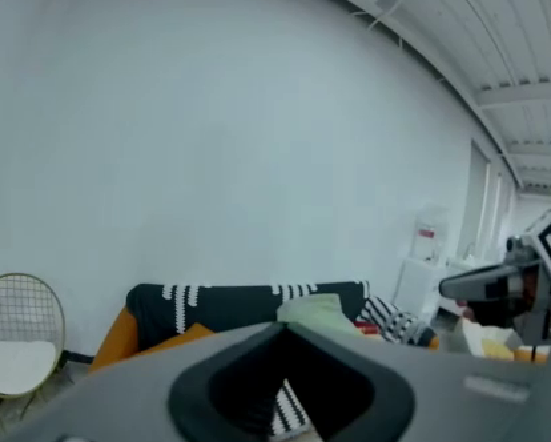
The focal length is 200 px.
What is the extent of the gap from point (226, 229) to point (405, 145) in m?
1.673

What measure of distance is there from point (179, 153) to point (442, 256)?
2.322 m

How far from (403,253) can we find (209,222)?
70.79 inches

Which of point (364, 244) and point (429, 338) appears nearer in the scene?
point (429, 338)

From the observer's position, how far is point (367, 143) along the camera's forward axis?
4.645 feet

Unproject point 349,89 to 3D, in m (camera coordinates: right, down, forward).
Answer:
(0.544, -0.976, 1.293)

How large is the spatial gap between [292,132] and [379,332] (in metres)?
1.555

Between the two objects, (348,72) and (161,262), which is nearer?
(161,262)

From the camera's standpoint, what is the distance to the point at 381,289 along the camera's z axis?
173.5 centimetres

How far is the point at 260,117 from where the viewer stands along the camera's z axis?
1.123 metres

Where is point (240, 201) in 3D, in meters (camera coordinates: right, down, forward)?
(-0.206, -0.114, 1.161)

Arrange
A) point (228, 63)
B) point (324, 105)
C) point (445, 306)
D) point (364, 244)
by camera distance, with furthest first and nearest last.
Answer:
point (445, 306) > point (364, 244) > point (324, 105) > point (228, 63)

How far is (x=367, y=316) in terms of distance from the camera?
1448mm

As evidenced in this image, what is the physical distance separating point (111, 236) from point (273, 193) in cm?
97.3

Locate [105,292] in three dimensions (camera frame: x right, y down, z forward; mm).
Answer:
(-996, 413, 935)

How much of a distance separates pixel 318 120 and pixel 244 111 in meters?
0.499

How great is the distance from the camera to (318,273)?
1435 millimetres

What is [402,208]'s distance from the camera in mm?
1659

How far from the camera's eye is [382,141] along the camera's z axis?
146.5cm

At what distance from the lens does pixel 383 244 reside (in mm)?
1637

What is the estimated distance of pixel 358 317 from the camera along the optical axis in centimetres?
146.1

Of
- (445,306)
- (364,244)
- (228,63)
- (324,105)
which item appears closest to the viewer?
(228,63)
